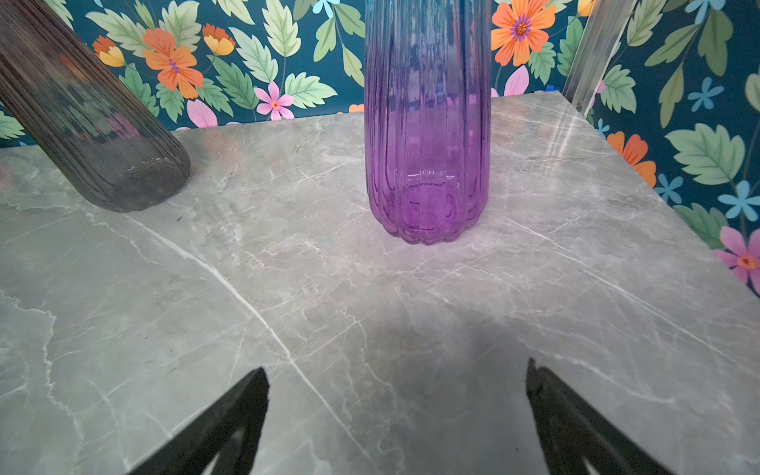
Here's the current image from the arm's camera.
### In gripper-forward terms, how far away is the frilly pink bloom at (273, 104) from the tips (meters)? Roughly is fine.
About 0.38 metres.

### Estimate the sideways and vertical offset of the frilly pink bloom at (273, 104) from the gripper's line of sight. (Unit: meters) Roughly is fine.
Correction is 0.19 metres to the left and 0.07 metres up.

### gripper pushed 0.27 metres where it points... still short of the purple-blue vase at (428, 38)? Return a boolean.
False

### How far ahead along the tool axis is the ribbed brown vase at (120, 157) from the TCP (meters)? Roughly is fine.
0.20 metres along the approach axis.

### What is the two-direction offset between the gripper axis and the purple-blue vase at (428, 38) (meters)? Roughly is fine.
The alignment correction needed for the purple-blue vase at (428, 38) in the tool frame is 0.02 metres to the right and 0.11 metres up.

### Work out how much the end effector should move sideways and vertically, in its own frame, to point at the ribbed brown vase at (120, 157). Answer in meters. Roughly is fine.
The sideways and vertical offset from the gripper's axis to the ribbed brown vase at (120, 157) is 0.27 metres to the left and 0.03 metres up.

